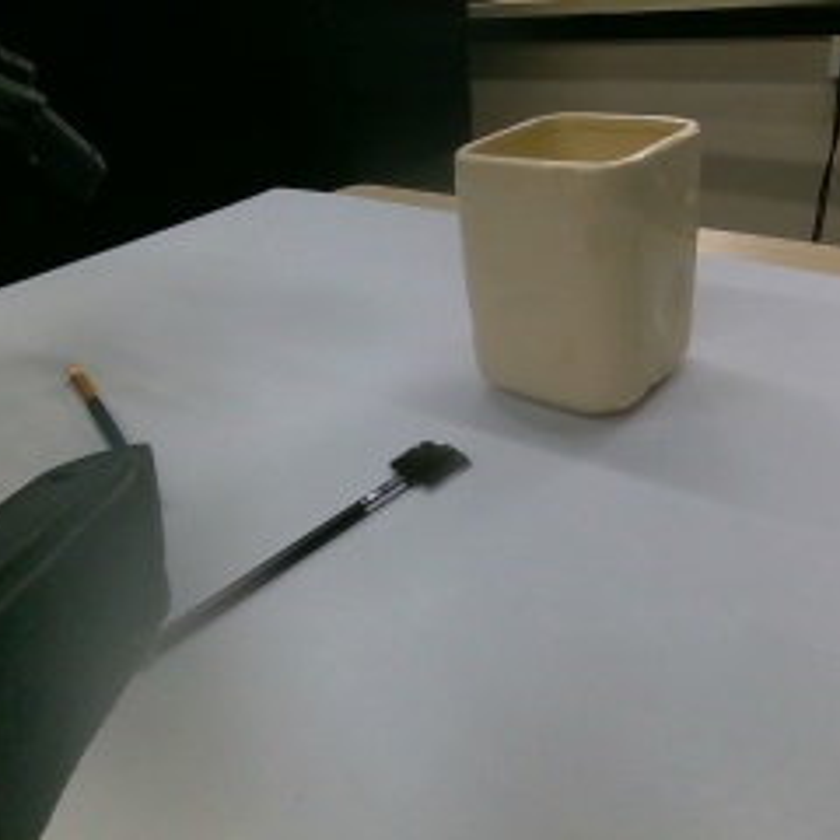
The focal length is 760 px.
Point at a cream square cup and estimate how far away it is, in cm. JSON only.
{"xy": [575, 264], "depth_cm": 28.8}
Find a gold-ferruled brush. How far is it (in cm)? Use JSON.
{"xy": [92, 404], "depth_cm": 38.1}
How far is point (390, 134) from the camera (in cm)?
130.1
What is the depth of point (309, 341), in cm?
42.8
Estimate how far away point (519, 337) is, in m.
0.325
